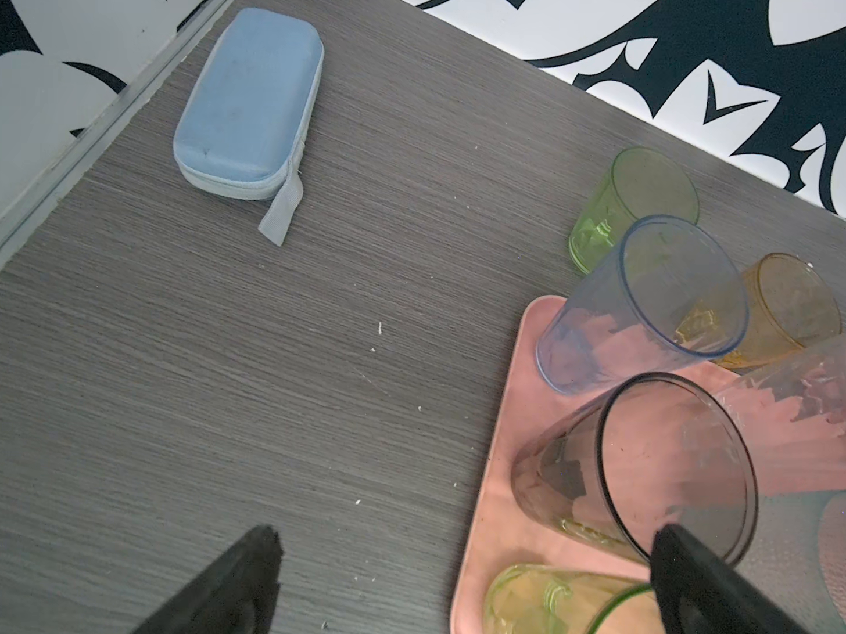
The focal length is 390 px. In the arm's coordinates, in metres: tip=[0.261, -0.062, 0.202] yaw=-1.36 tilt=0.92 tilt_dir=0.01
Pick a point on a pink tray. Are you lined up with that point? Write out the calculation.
Pink tray: pixel (508, 541)
Where the gripper would land if it went straight down: (384, 531)
Offset right in the picture ≈ 0.089 m
Offset up in the picture ≈ -0.007 m
Picture right, in the arm's axes = (cos(yaw), sin(yaw)) = (cos(-1.36), sin(-1.36)) = (0.209, -0.978)
Picture up, in the arm's axes = (-sin(yaw), cos(yaw)) = (0.978, 0.209)
Move = offset right × picture right + offset up × picture up = 0.089 × (0.209, -0.978) + (-0.007) × (0.978, 0.209) = (0.012, -0.089) m
Goal = tip + move = (0.261, -0.062) + (0.012, -0.089) = (0.273, -0.151) m
Length of the move = √(0.012² + (-0.089)²) = 0.090 m
Lined up (within 0.02 m)? 0.090 ≥ 0.02, so no
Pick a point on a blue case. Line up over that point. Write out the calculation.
Blue case: pixel (248, 108)
Where the gripper would land if it went straight down: (384, 531)
Offset right in the picture ≈ -0.131 m
Offset up in the picture ≈ 0.280 m
Picture right, in the arm's axes = (cos(yaw), sin(yaw)) = (cos(-1.36), sin(-1.36)) = (0.209, -0.978)
Picture up, in the arm's axes = (-sin(yaw), cos(yaw)) = (0.978, 0.209)
Move = offset right × picture right + offset up × picture up = -0.131 × (0.209, -0.978) + 0.280 × (0.978, 0.209) = (0.246, 0.187) m
Goal = tip + move = (0.261, -0.062) + (0.246, 0.187) = (0.507, 0.125) m
Length of the move = √(0.246² + 0.187²) = 0.309 m
Already lined up (within 0.02 m)? 0.309 ≥ 0.02, so no
